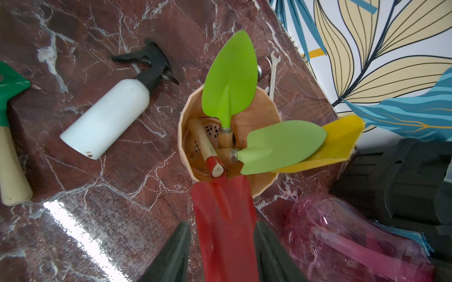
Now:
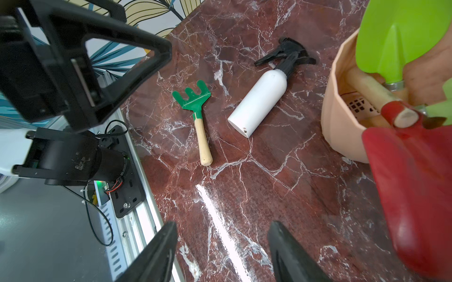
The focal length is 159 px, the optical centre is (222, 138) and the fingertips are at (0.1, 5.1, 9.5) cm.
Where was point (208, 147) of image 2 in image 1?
[22, 173]
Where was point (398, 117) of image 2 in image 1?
[213, 170]
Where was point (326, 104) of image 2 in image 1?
[178, 136]
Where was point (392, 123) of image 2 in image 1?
[211, 173]
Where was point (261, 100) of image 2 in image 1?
[114, 118]
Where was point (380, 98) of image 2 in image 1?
[205, 151]
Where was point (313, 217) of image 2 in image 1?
[167, 230]
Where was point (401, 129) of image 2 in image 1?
[215, 178]
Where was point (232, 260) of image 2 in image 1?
out of view
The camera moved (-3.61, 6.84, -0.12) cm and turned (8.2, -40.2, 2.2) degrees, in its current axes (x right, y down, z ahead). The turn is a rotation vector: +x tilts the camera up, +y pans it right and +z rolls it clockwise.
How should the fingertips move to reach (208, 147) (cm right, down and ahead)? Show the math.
In image 1: (22, 173)
Lens distortion: small
Corrected for the turn = (22, 173) rotated by (-8.2, 40.2, -2.2) degrees = (189, 184)
Disparity in y = 184 - 147 = 37 px
Pixels from centre = 184 - 138 = 46 px
Depth = (focal length * move down - pixels from centre * move ahead) / disparity = (159 * 6.84 - 46 * (-0.12)) / 37 = (1087.56 - (-5.52)) / 37 = 1093.08 / 37 = 29.5 cm
Right of the camera ≈ -2.6 cm
Down from the camera ≈ 1.5 cm
From the fingertips = (right, down, depth) - fingertips = (-2.6, 1.5, 29.5) - (0.1, 5.1, 9.5) = (-2.7, -3.6, 20.0) cm
Between the fingers? no
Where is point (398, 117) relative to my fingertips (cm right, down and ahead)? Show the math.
In image 1: (213, 170)
Lens distortion: small
Corrected for the turn = (213, 170) rotated by (-8.2, 40.2, -2.2) degrees = (347, 205)
Disparity in y = 205 - 117 = 88 px
Pixels from centre = 205 - 138 = 67 px
Depth = (focal length * move down - pixels from centre * move ahead) / disparity = (159 * 6.84 - 67 * (-0.12)) / 88 = (1087.56 - (-8.04)) / 88 = 1095.6 / 88 = 12.4 cm
Right of the camera ≈ 13.9 cm
Down from the camera ≈ -1.5 cm
From the fingertips = (right, down, depth) - fingertips = (13.9, -1.5, 12.4) - (0.1, 5.1, 9.5) = (13.8, -6.6, 2.9) cm
Between the fingers? no
